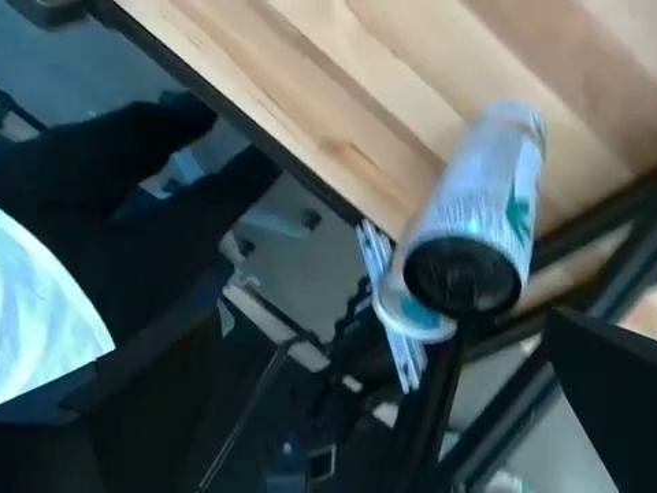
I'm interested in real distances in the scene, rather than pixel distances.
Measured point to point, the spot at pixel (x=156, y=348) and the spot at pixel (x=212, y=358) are 21 mm apart.
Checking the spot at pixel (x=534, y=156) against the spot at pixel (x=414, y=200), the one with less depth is the spot at pixel (x=534, y=156).
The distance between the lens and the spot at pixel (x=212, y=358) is 100 mm.
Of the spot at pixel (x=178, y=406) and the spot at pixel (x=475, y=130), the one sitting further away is the spot at pixel (x=475, y=130).
